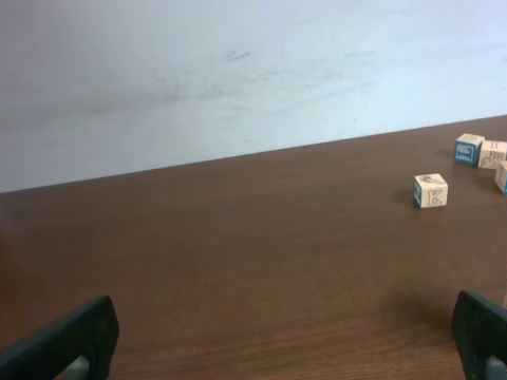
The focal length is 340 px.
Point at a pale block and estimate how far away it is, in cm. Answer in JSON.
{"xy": [430, 186], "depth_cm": 39.9}
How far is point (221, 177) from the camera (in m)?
0.56
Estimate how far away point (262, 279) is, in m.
0.35
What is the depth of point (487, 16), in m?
0.54
